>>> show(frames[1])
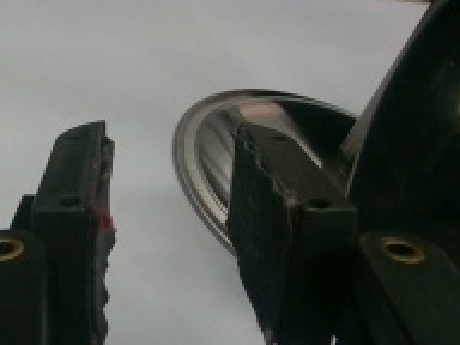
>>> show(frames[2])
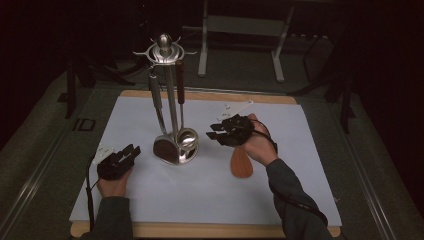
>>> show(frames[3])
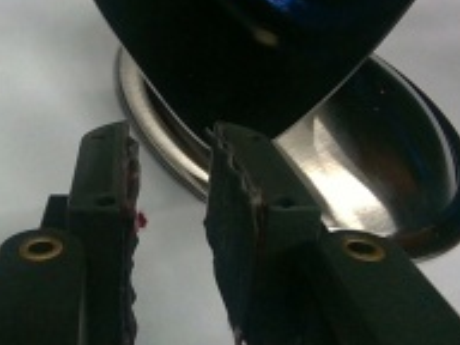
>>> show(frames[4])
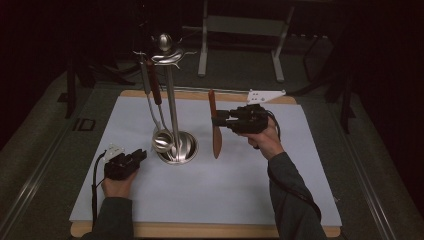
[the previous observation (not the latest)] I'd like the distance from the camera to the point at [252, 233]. Around 8.1cm
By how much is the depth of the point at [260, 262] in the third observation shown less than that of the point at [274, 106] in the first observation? 18.6cm
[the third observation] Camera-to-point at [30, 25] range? Around 19.7cm
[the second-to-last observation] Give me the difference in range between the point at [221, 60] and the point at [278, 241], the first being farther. Around 6.6cm
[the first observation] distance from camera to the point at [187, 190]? Around 20.1cm
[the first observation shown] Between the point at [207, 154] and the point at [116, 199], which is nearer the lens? The point at [116, 199]
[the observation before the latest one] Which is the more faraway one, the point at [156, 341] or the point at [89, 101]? The point at [89, 101]
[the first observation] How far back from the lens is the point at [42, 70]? Around 23.1cm
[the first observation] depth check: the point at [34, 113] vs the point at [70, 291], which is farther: The point at [34, 113]
